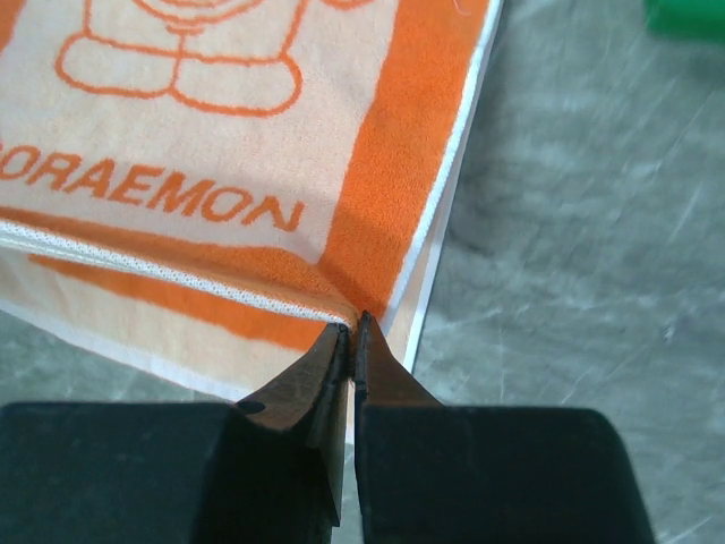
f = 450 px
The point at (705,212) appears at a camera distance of 21 cm.
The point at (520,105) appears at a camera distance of 23 cm.
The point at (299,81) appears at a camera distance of 24 cm.
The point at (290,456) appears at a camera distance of 5 cm.
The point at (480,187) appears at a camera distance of 24 cm.
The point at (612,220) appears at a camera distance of 22 cm.
